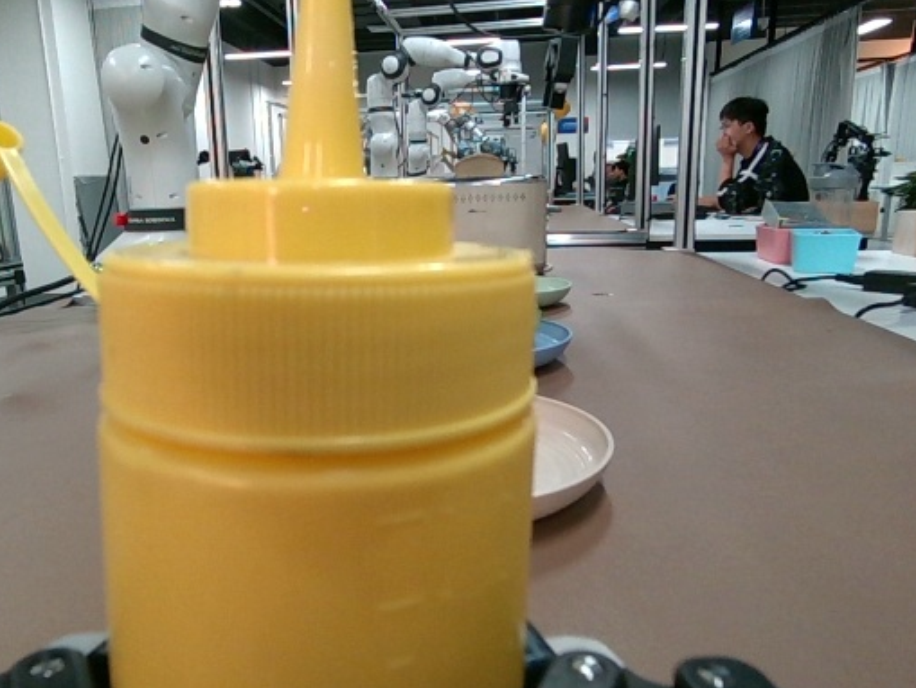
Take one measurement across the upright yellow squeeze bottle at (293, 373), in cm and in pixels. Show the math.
Real size ≈ 5.5 cm
Opposite edges: (101, 397), (532, 344)
Size in the image = √((532 − 101)² + (397 − 344)²) = 434 px
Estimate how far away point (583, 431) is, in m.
0.43
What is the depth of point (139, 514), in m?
0.08
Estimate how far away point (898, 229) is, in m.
1.59
